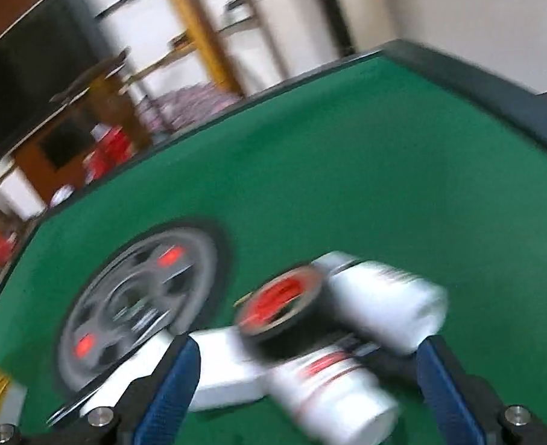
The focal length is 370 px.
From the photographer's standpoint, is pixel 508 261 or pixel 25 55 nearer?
pixel 508 261

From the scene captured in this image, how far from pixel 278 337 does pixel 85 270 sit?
35.4cm

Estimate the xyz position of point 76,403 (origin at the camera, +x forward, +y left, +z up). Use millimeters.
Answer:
(246, 164, -143)

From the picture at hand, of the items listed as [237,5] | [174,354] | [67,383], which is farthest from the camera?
[237,5]

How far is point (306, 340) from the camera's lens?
0.575 ft

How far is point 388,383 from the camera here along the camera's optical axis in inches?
6.78

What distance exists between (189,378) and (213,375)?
9.0 cm

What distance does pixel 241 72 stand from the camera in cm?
211.4

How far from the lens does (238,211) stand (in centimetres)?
37.2

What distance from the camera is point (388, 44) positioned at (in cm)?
61.0

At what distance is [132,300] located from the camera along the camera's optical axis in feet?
1.077

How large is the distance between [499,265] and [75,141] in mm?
2549

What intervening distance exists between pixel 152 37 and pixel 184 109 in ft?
1.917

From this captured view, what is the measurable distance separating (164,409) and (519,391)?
15.7 centimetres

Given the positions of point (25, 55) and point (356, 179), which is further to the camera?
point (25, 55)

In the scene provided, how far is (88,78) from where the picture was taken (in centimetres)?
134.7

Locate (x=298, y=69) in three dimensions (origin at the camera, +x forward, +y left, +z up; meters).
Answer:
(2.137, -0.136, 0.936)

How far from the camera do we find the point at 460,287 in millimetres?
196

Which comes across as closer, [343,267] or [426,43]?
[343,267]

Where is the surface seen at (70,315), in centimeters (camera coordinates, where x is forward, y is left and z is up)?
(36.6, 23.2, -10.1)

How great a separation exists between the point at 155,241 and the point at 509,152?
0.366 meters

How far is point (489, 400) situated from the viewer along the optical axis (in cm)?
7.0

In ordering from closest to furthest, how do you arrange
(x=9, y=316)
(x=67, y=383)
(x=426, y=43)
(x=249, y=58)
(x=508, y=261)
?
(x=508, y=261)
(x=67, y=383)
(x=9, y=316)
(x=426, y=43)
(x=249, y=58)
